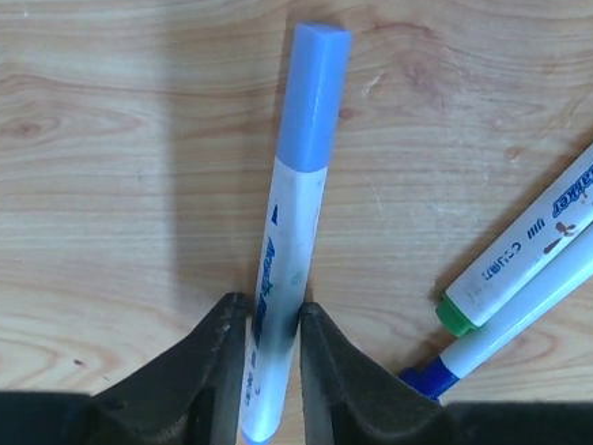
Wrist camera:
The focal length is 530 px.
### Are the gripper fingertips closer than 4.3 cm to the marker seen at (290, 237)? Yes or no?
Yes

